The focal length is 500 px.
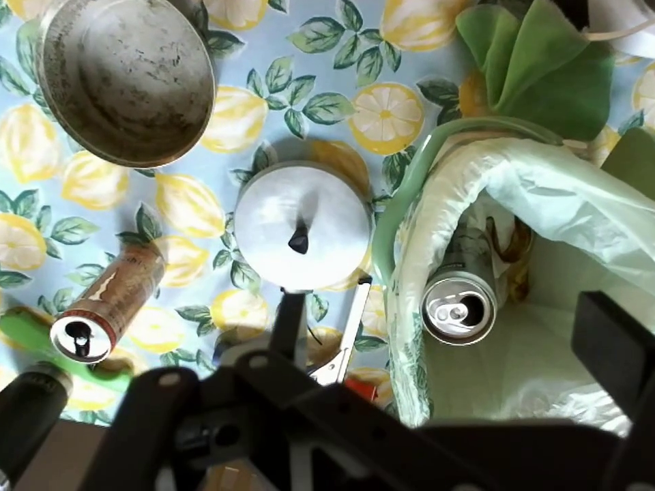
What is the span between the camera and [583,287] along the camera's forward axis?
42.3cm

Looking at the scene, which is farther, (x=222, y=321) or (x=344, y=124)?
(x=222, y=321)

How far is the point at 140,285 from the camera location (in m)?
0.55

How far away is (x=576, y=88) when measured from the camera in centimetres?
46.9

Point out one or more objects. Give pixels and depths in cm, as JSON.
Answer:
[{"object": "pot", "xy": [129, 88], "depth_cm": 52.2}, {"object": "brown can", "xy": [114, 296], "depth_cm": 50.9}, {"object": "pale green bag", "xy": [598, 197], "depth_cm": 31.0}, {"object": "metal lid", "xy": [302, 231], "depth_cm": 53.5}]

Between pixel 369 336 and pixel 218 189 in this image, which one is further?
pixel 369 336

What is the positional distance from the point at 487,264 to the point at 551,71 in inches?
7.75

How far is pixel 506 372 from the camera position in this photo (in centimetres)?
44.9

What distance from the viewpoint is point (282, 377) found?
109mm

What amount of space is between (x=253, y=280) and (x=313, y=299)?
0.252 ft

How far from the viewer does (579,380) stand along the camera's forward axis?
1.290ft

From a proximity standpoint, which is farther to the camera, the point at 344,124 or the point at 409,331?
the point at 344,124

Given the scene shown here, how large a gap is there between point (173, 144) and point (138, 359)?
0.31m

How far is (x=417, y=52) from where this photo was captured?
48.9cm

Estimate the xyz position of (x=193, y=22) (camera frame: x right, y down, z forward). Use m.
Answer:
(-0.129, -0.216, 0.493)

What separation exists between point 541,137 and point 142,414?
1.123 ft

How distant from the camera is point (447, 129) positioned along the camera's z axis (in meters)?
0.41

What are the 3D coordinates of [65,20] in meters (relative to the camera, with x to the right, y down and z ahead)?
(-0.236, -0.203, 0.466)
